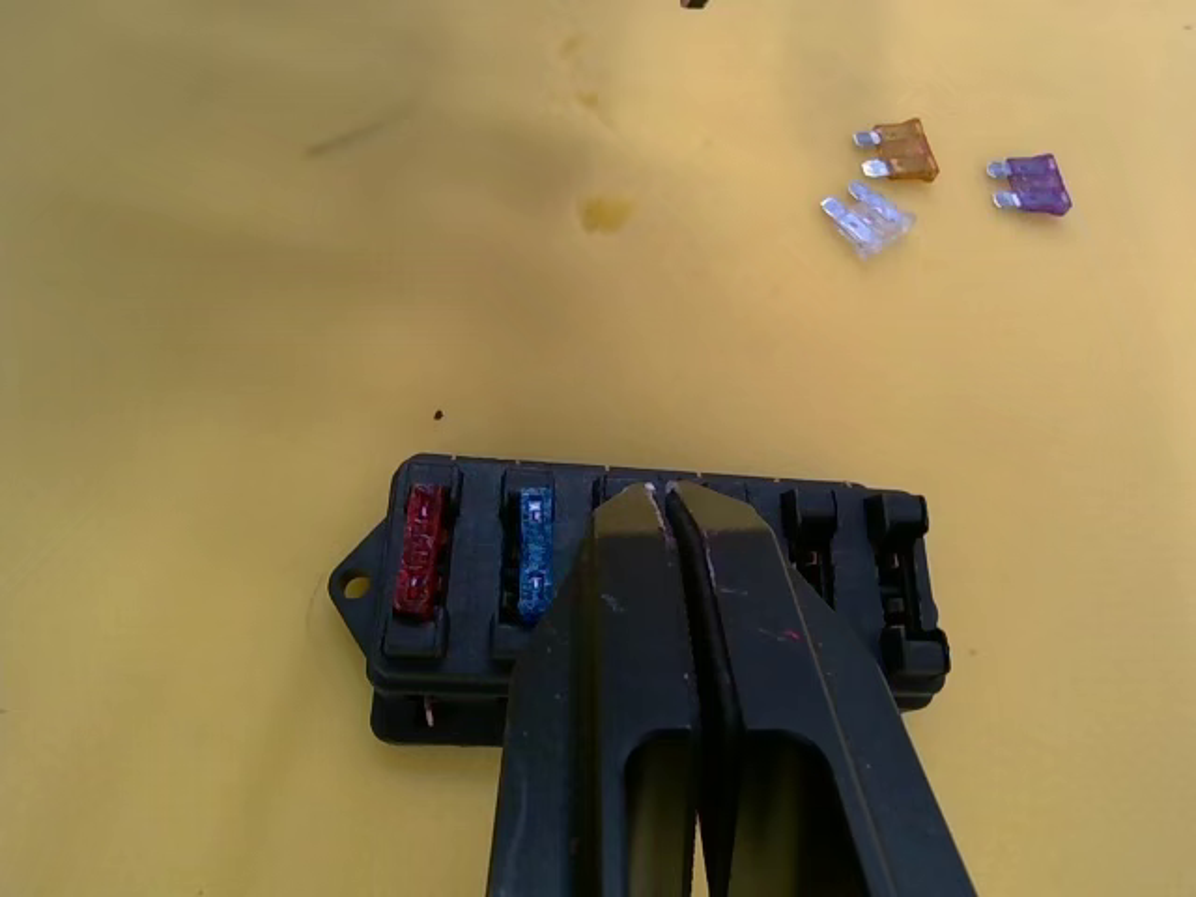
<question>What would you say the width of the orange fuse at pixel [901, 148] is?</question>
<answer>0.017 m.</answer>
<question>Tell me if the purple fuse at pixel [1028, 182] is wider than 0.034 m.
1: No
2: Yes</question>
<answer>1</answer>
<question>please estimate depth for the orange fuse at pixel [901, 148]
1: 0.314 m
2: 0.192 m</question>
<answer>2</answer>
